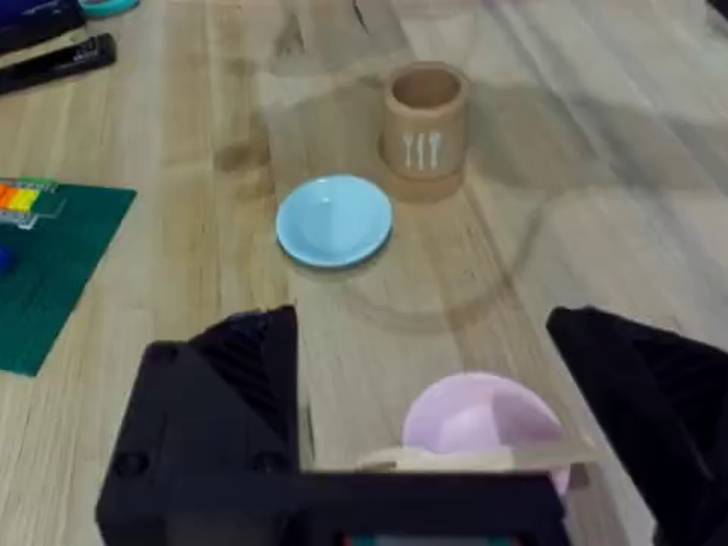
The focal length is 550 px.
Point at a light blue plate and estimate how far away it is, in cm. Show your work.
Location: (335, 211)
Endpoints: (276, 220), (392, 220)
Apparent size = 392 - 276 = 116 px
Actual size ≈ 7.9 cm
Distance from the camera = focal length · actual size / apparent size = 550 · 7.9 / 116 = 37.5 cm
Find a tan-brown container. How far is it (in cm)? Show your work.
Location: (426, 91)
Endpoints: (421, 178), (427, 63)
Apparent size = √((427 - 421)² + (178 - 63)²) = 115 px
Actual size ≈ 7.8 cm
Distance from the camera = focal length · actual size / apparent size = 550 · 7.8 / 115 = 37.3 cm
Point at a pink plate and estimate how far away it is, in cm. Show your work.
Location: (476, 411)
Endpoints: (407, 415), (549, 408)
Apparent size = √((549 - 407)² + (415 - 408)²) = 142 px
Actual size ≈ 7.1 cm
Distance from the camera = focal length · actual size / apparent size = 550 · 7.1 / 142 = 27.5 cm
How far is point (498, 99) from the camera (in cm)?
43.3
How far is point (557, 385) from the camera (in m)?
0.297
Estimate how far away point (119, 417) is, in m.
0.328
